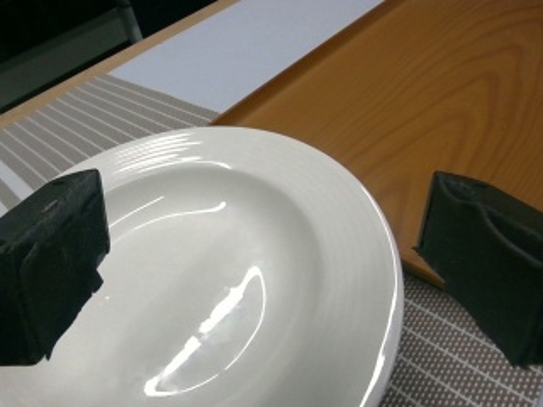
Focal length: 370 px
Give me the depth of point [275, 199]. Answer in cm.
19.6 centimeters
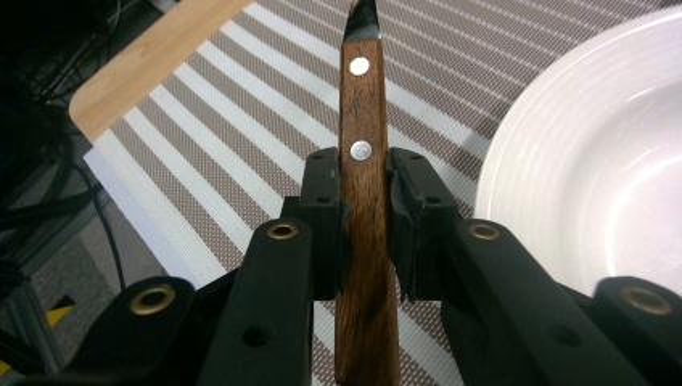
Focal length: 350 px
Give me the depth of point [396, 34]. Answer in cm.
21.5 centimeters
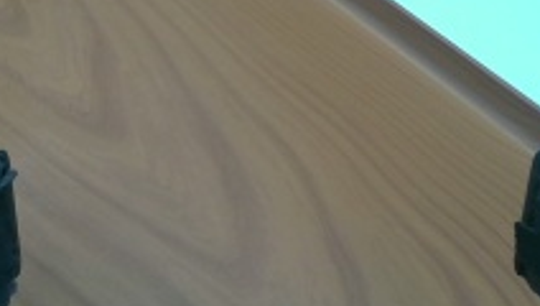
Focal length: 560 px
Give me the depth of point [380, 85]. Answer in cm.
21.3 centimeters
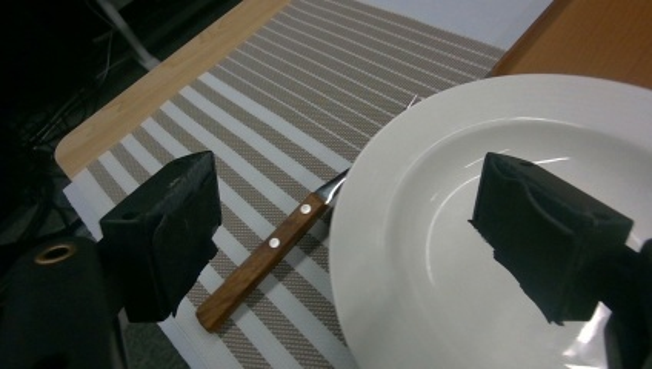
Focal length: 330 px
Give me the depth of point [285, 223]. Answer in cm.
19.9 centimeters
